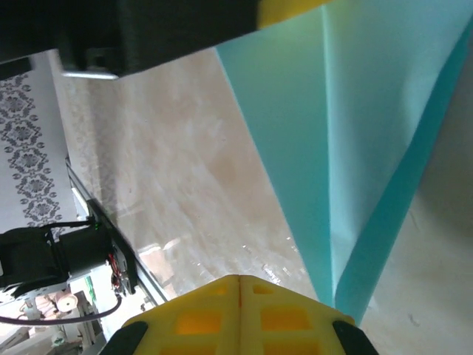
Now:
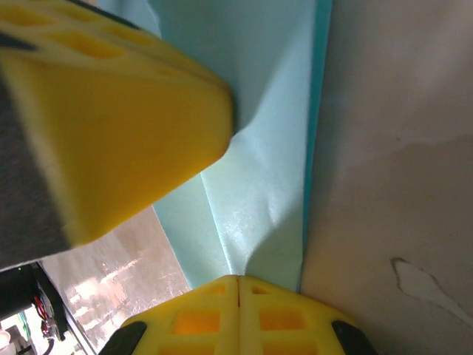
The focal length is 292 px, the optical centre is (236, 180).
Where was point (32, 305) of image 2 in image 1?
[106, 261]
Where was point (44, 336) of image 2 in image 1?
[115, 290]
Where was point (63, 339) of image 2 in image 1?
[133, 292]
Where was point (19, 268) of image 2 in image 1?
[95, 226]
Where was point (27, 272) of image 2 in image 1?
[102, 231]
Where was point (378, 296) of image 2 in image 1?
out of view
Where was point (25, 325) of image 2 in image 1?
[91, 290]
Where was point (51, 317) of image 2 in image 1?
[124, 271]
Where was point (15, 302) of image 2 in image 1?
[93, 256]
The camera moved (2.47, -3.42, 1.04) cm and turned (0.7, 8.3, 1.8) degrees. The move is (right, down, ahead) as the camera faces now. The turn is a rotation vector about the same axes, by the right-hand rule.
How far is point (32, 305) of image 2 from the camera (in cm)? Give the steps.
In image 1: (106, 261)
Lens distortion: small
With the camera's turn undone = (106, 261) rotated by (-0.7, -8.3, -1.8) degrees = (54, 277)
Parallax in y = 277 - 305 = -28 px
Pixels from centre = 277 - 180 = 97 px
Depth = (focal length * move down - pixels from centre * move ahead) / parallax = (292 * (-3.42) - 97 * 1.04) / (-28) = (-998.64 - 100.88) / (-28) = -1099.52 / (-28) = 39.3 cm
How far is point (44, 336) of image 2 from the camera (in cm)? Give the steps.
In image 1: (115, 290)
Lens distortion: small
With the camera's turn undone = (115, 290) rotated by (-0.7, -8.3, -1.8) degrees = (65, 307)
Parallax in y = 307 - 336 = -29 px
Pixels from centre = 307 - 180 = 127 px
Depth = (focal length * move down - pixels from centre * move ahead) / parallax = (292 * (-3.42) - 127 * 1.04) / (-29) = (-998.64 - 132.08) / (-29) = -1130.72 / (-29) = 39.0 cm
